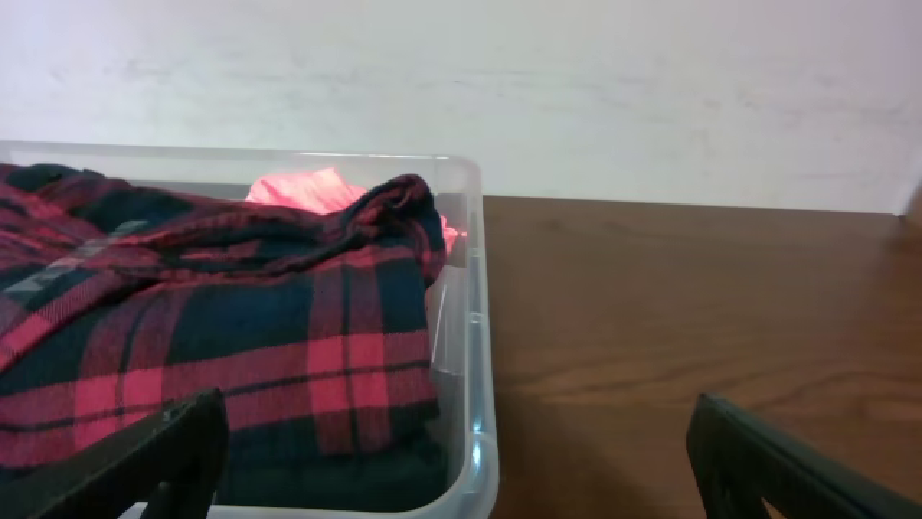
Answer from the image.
How should I move, left or right, to get my gripper in line with the pink cloth at (306, 189)? Reply in plain English.
=> Going by the photo, left.
Is the gripper currently to the right of the plaid garment at (218, 332), so that it must move left? (yes/no)
=> yes
Give me the range from the camera to the pink cloth at (306, 189). In mm, please. Reply in plain English.
=> Close to 316 millimetres.
How much space is there between your fingertips and the container at (476, 332), in mm? Reply in plain English.
=> About 82 millimetres from the container at (476, 332).
